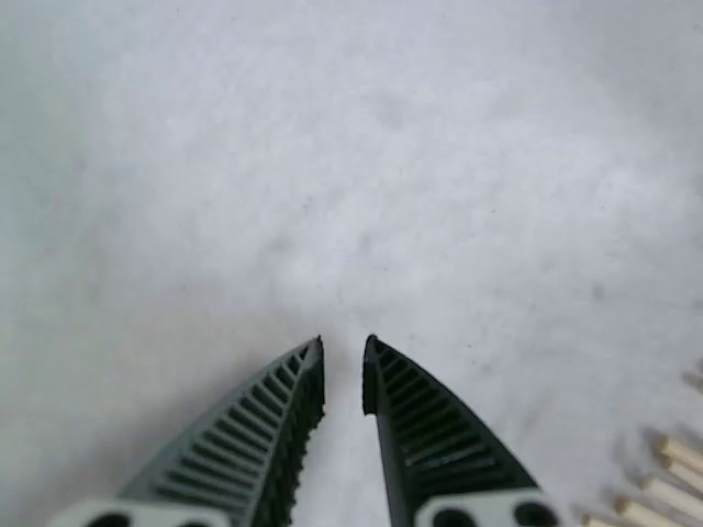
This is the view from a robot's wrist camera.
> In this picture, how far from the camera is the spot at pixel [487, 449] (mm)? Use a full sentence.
The camera depth at the spot at pixel [487, 449] is 93 millimeters.
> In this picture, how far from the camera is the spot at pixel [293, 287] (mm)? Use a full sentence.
The camera depth at the spot at pixel [293, 287] is 141 millimeters.
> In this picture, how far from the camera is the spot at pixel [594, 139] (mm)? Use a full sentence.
The camera depth at the spot at pixel [594, 139] is 168 millimeters.
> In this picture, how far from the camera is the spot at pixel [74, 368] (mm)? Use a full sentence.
The camera depth at the spot at pixel [74, 368] is 128 millimeters.
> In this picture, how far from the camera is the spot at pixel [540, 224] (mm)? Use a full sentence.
The camera depth at the spot at pixel [540, 224] is 157 millimeters.
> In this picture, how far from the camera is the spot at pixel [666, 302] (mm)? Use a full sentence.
The camera depth at the spot at pixel [666, 302] is 155 millimeters.
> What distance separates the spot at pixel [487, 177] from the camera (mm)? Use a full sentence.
The camera is separated from the spot at pixel [487, 177] by 159 millimeters.
